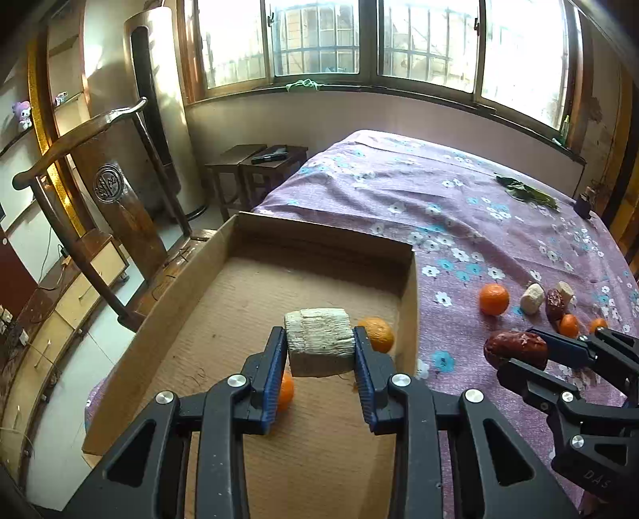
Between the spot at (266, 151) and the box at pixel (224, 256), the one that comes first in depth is the box at pixel (224, 256).
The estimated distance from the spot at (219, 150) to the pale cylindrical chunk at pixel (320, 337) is 1920 mm.
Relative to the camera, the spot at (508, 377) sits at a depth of 98 mm.
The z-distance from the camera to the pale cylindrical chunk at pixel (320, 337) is 106 mm.
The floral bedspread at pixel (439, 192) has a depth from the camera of 402 mm.
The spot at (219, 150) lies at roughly 1601 mm from the camera.
